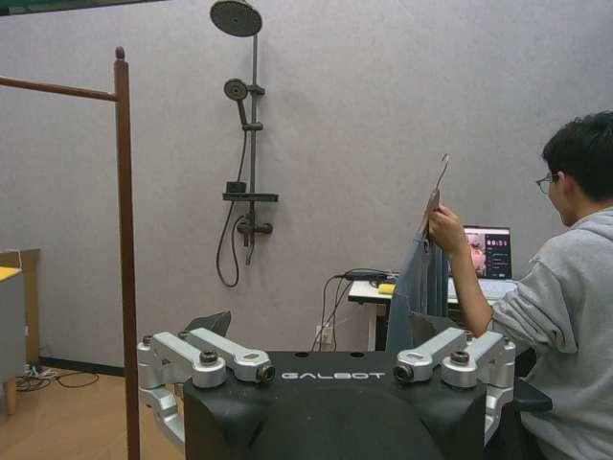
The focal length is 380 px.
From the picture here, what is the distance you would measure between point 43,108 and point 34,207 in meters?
0.615

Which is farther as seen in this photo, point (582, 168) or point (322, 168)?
point (322, 168)

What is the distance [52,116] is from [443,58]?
2258mm

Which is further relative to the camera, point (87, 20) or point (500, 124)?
point (87, 20)

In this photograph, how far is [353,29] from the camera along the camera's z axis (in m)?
1.844

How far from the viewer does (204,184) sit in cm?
207.8

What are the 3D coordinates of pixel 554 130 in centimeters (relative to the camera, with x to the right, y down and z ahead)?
(111.4, -45.5, 165.2)

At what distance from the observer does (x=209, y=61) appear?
6.628 feet

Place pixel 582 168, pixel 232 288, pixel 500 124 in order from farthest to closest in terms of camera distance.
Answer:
pixel 232 288 → pixel 500 124 → pixel 582 168

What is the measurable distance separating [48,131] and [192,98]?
98.7 cm

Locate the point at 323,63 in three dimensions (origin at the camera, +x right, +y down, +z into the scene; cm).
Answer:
(10.2, -85.8, 188.9)

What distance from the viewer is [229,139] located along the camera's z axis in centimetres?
202.7

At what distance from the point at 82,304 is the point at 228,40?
179.6cm

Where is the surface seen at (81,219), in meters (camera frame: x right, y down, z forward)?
(-1.352, -0.082, 2.277)

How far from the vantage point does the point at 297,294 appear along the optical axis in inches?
79.17

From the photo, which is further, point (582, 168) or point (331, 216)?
point (331, 216)

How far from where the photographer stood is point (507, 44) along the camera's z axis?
5.588 feet

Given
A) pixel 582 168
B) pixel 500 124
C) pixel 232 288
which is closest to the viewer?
pixel 582 168

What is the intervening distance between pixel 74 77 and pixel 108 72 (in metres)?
0.264

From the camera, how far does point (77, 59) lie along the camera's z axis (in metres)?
2.200

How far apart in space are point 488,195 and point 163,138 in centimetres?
173.9

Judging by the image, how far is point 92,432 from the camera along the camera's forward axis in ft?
5.693

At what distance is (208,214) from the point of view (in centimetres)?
208.6
